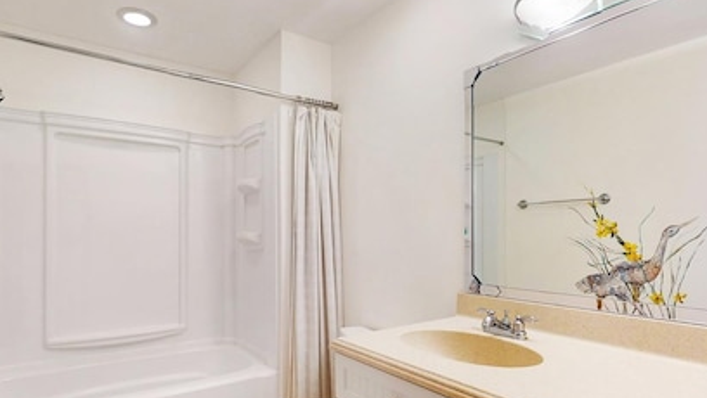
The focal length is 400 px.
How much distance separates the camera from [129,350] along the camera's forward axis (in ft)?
8.06

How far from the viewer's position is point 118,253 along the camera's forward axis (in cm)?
248

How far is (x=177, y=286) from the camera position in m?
2.66

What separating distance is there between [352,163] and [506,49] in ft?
3.21

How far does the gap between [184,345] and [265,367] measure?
78cm

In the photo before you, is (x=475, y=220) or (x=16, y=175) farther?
(x=16, y=175)

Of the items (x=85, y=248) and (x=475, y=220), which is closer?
(x=475, y=220)

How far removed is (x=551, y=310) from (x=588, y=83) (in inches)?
28.9

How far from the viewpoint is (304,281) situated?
7.09ft

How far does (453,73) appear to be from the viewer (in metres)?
1.77

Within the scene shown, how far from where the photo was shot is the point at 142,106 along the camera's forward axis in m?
2.62

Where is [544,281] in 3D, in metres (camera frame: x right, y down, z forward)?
(0.65, 0.29, 1.39)

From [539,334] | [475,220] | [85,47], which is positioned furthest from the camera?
[85,47]

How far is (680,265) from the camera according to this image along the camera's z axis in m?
1.10

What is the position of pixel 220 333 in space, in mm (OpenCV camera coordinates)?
(-972, 982, 2787)

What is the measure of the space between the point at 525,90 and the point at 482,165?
30cm

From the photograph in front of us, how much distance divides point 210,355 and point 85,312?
84cm

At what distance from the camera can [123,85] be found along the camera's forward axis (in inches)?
101

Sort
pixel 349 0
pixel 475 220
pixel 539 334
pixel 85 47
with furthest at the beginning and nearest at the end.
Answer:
pixel 85 47, pixel 349 0, pixel 475 220, pixel 539 334

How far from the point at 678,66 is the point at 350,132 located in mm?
1460

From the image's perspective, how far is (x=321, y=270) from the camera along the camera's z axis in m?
2.20

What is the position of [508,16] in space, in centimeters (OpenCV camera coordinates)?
(56, -67, 159)

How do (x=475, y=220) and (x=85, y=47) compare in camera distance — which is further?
(x=85, y=47)
